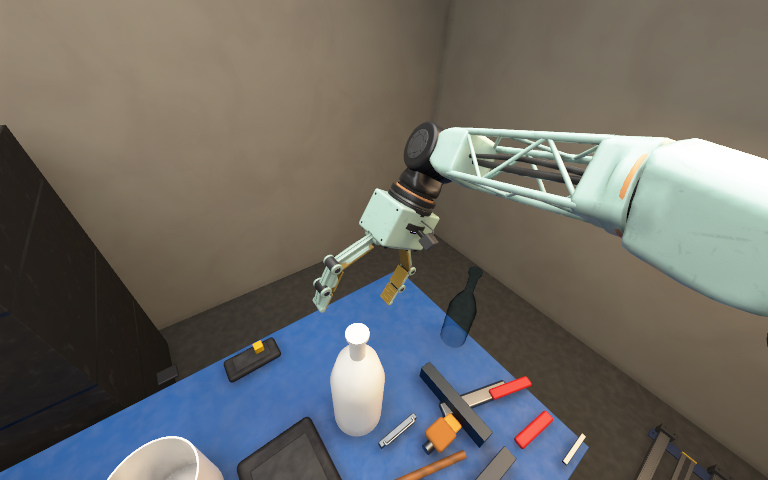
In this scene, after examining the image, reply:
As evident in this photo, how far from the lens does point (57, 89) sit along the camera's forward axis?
1.119 meters

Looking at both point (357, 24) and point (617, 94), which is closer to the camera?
point (617, 94)

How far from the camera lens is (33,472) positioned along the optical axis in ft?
2.567

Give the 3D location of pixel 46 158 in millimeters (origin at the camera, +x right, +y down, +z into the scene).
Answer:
(-1382, -334, 1198)

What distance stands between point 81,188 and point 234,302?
1.095 metres

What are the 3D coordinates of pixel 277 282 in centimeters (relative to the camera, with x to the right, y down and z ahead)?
(-83.4, 33.3, 229.2)

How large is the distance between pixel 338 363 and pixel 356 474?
1.148ft

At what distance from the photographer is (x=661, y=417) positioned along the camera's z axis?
166.2cm

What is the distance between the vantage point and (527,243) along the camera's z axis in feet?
6.876

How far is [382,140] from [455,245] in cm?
116.0

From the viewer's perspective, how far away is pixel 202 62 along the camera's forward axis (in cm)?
133.4

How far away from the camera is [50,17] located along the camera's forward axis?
1023 mm

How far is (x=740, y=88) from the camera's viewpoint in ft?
3.682

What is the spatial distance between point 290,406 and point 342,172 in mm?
1576

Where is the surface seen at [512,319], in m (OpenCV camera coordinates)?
(0.938, 0.580, 2.136)

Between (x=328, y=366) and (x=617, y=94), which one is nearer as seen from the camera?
(x=328, y=366)

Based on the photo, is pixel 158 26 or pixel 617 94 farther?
pixel 617 94

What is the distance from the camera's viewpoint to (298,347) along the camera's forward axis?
3.614 feet

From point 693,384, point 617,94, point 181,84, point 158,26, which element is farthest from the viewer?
point 693,384

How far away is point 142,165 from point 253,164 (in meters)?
0.510

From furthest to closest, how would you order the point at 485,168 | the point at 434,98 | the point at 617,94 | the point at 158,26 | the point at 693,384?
the point at 434,98
the point at 693,384
the point at 617,94
the point at 158,26
the point at 485,168

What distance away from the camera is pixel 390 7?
1.713 m

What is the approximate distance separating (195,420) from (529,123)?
2140 millimetres
